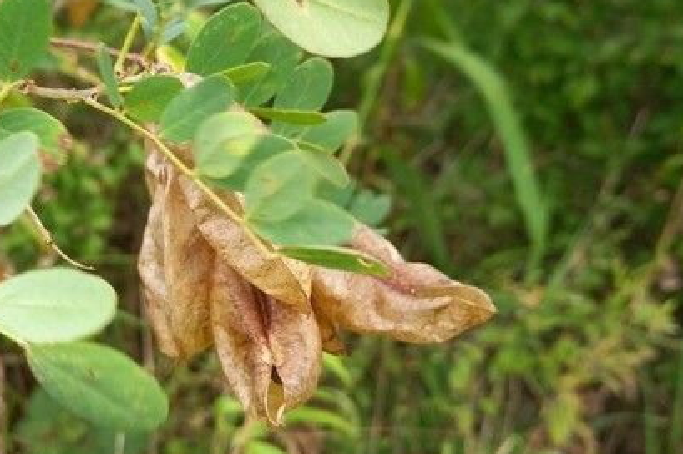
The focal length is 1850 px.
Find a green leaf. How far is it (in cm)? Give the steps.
Location: (506, 137)
Edge pixels: (456, 44), (543, 252)
Span in the image = √((543 - 456)² + (252 - 44)²) = 225 px
Actual span ≈ 10.8 cm
Distance from the camera = focal length · actual span / span in the image = 1850 · 10.8 / 225 = 88.8 cm
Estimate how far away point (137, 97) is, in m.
0.404
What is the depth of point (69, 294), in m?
0.365
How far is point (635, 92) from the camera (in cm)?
96.9
